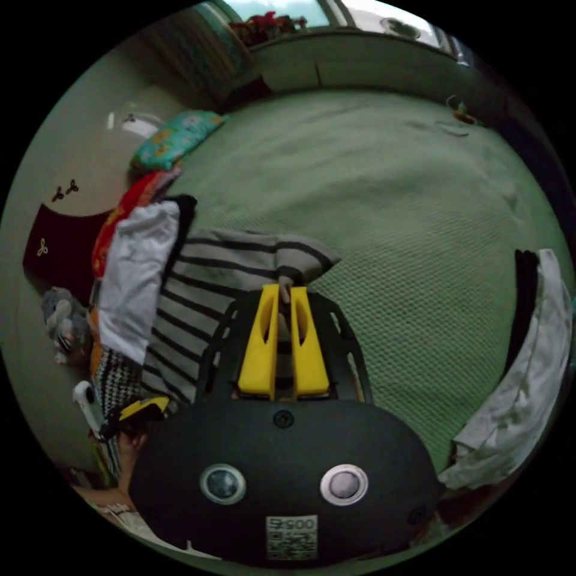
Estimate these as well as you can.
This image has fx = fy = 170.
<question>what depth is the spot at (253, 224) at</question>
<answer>316 mm</answer>
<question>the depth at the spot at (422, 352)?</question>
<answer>159 mm</answer>
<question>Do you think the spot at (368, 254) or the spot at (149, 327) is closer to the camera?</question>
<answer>the spot at (368, 254)</answer>
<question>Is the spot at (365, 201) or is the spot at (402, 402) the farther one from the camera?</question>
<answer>the spot at (365, 201)</answer>
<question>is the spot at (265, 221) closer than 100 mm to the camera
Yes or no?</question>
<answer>no</answer>
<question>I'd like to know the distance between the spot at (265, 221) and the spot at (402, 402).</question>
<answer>366 mm</answer>
